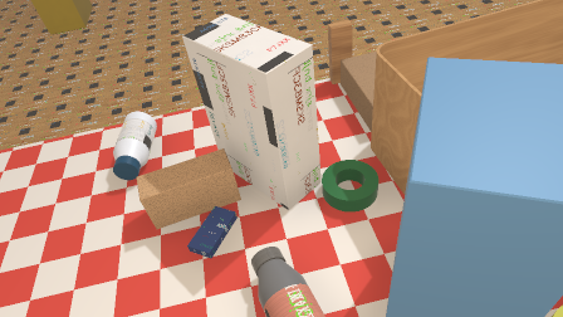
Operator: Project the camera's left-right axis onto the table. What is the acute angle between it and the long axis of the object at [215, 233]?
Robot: around 66°
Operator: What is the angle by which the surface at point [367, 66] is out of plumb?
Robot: around 90°
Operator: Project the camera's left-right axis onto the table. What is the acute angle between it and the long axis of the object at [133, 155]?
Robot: around 87°
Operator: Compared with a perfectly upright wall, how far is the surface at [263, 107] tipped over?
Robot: around 0°
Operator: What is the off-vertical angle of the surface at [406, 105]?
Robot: around 0°
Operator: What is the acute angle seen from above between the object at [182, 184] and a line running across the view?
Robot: around 20°
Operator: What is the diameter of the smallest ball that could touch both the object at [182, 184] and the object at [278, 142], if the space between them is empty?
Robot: around 0.8 cm
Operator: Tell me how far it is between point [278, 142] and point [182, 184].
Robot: around 11.6 cm
